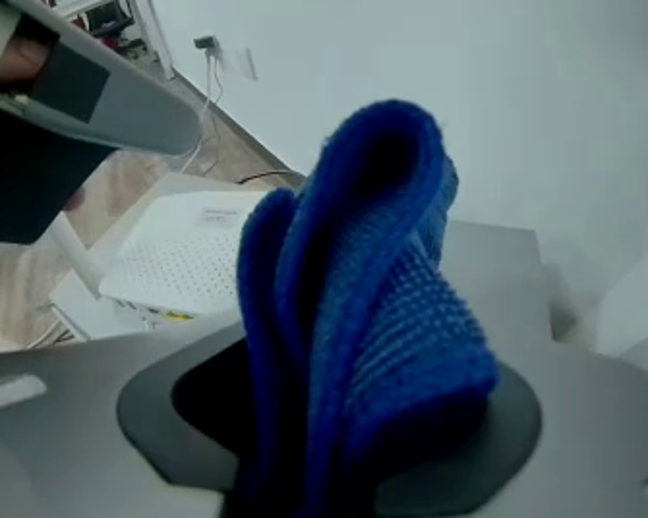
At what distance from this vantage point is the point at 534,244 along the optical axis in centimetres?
22.9

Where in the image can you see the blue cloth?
(372, 294)

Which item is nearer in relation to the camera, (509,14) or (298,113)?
(509,14)

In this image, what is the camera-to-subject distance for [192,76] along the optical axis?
45.49 inches

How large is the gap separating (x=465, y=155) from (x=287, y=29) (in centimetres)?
36.9

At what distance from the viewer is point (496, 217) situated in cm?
31.3

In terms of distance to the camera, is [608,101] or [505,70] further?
[505,70]

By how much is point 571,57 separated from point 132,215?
1.505 feet

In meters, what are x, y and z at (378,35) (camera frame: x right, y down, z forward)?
(0.063, -0.254, 0.267)

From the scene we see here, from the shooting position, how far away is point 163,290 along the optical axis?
201 mm

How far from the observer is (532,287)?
21.0cm

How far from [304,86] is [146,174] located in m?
0.82

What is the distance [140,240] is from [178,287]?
0.253ft

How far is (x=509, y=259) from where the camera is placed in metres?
0.23

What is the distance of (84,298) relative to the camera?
0.821ft

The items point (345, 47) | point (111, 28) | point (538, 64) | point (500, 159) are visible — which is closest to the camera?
point (538, 64)

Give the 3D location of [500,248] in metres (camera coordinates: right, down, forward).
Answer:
(0.151, -0.002, 0.233)

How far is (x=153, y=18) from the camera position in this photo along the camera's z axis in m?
1.25
